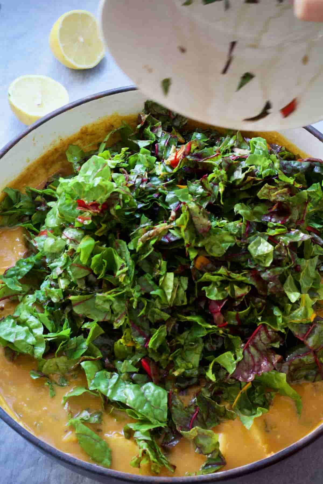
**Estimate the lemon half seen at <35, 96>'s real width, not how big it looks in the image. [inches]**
2

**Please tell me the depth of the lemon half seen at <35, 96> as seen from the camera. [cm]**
69

